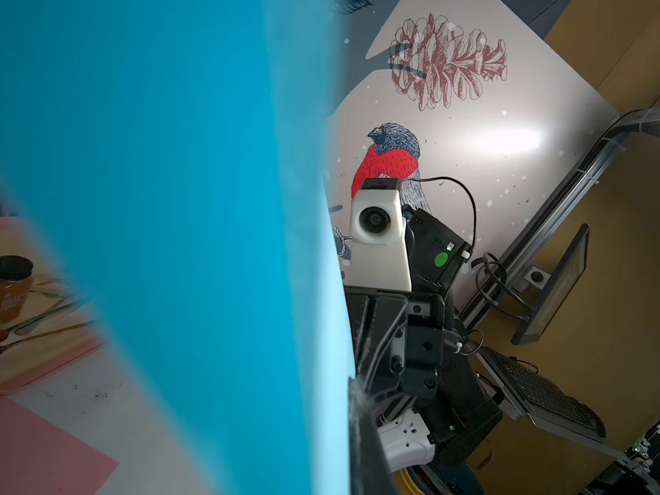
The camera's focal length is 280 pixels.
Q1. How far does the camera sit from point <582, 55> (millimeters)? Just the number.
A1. 552

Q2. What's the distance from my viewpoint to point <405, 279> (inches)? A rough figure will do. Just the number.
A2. 8

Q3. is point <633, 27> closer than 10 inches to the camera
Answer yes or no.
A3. no

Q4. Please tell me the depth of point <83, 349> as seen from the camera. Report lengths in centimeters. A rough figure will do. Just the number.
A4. 53

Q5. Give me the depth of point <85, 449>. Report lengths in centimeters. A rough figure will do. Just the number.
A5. 43

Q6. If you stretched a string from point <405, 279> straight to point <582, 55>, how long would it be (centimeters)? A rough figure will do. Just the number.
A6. 71

